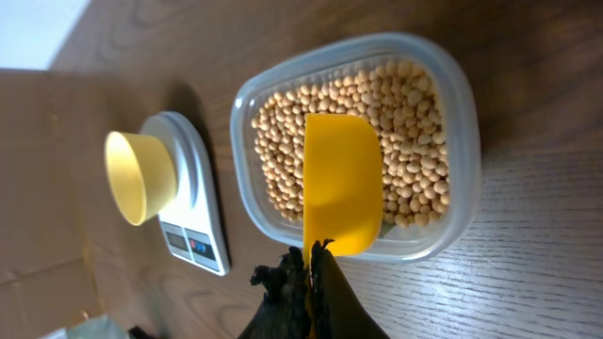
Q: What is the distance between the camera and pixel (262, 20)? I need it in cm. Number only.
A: 28.7
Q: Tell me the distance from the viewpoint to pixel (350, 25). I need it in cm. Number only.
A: 22.8
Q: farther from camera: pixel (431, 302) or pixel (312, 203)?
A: pixel (431, 302)
